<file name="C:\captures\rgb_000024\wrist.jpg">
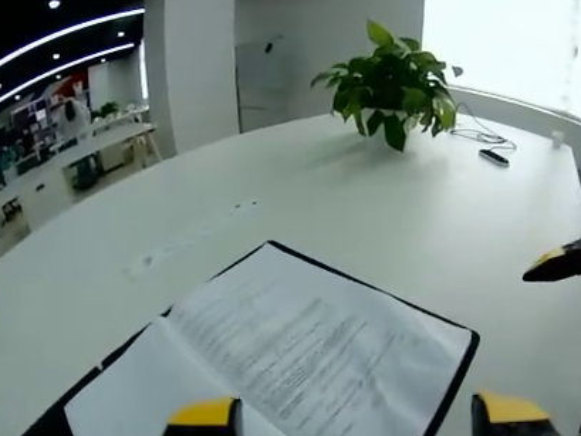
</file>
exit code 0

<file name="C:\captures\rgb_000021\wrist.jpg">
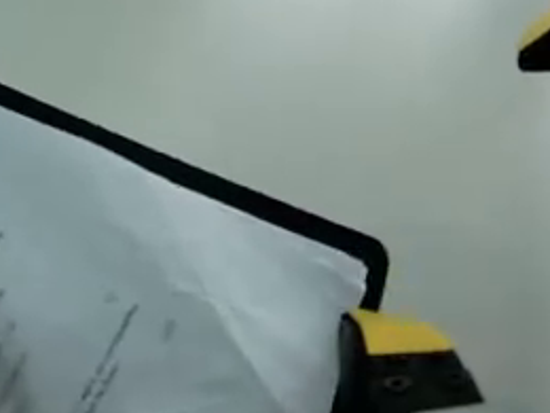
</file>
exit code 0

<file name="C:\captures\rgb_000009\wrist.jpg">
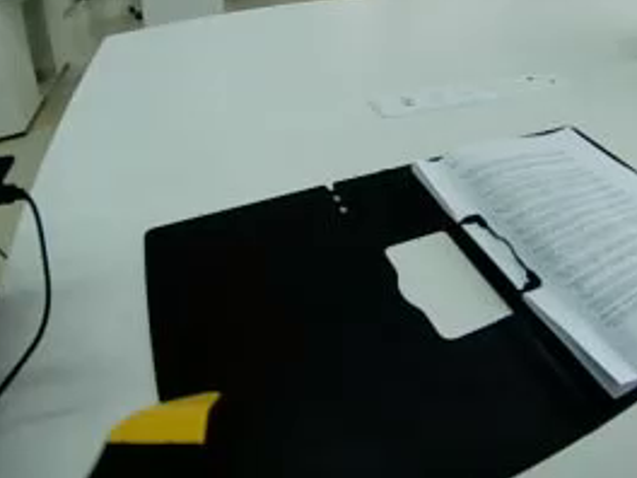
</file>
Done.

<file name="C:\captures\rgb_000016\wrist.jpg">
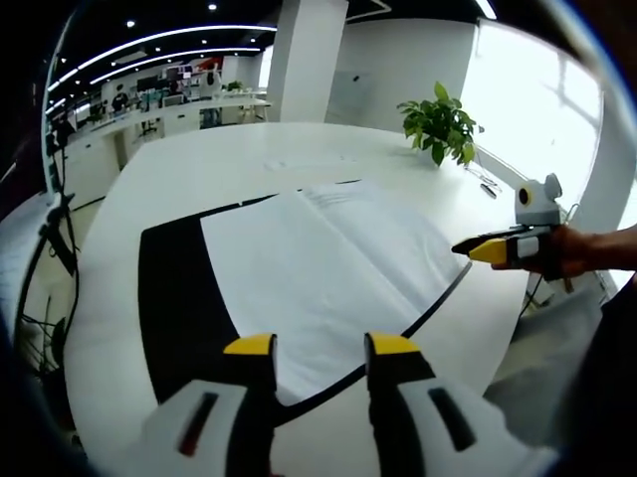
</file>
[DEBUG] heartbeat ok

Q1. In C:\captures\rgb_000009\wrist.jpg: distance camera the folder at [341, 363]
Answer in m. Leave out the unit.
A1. 0.338

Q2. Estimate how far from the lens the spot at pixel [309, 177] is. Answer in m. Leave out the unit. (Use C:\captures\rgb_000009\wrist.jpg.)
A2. 0.511

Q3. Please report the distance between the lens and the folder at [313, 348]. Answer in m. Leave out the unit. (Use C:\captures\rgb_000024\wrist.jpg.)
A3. 0.266

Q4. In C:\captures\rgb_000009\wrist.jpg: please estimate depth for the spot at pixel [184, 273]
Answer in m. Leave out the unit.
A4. 0.420

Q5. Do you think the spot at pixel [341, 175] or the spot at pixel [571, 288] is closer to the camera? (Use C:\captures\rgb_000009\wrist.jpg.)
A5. spot at pixel [571, 288]

